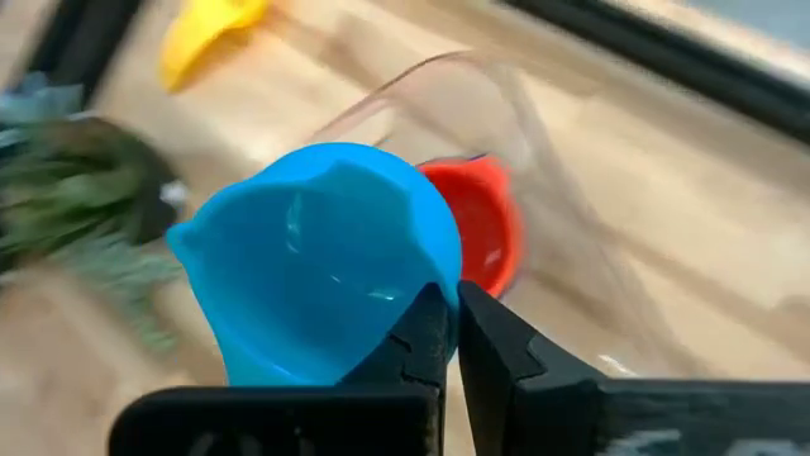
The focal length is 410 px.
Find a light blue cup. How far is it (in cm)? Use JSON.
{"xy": [313, 247], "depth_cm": 12.5}
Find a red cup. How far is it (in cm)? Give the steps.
Pixel: (471, 181)
Opposite edges: (458, 159), (508, 285)
Size in pixels = √((508 − 458)² + (285 − 159)²) = 136 px
Real size ≈ 6.8 cm
Depth = focal length × real size / size in pixels = 410 × 6.8 / 136 = 20.5 cm
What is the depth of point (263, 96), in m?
0.32
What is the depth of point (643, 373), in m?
0.24
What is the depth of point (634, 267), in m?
0.24
